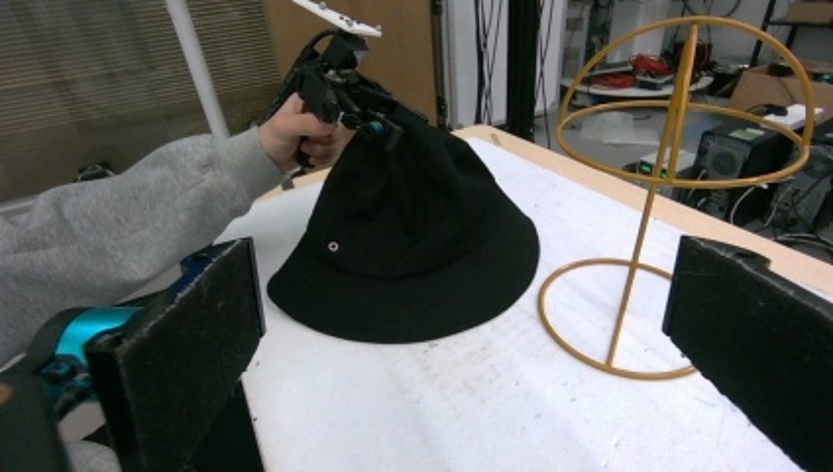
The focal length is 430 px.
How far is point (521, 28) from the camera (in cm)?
132.4
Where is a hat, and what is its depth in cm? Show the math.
Position in the image: (411, 264)
Edge pixels: (319, 196), (511, 303)
Size in the image = √((511 − 319)² + (303 − 196)²) = 220 px
True size ≈ 22.7 cm
Depth = focal length × true size ÷ size in the image = 430 × 22.7 ÷ 220 = 44.4 cm
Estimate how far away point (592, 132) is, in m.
2.64
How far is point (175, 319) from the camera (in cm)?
6.3
